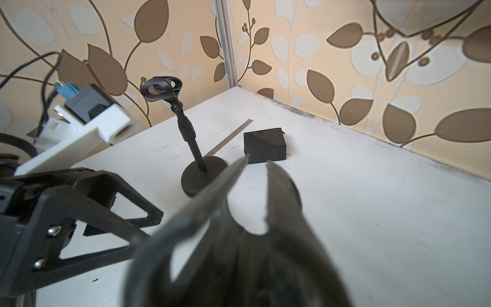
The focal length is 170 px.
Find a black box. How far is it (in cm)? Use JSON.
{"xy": [265, 145], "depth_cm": 41.3}
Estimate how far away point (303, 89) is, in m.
0.563
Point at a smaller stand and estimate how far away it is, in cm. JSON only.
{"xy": [203, 170], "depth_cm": 40.5}
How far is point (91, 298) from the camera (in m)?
0.267
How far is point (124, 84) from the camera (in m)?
0.559
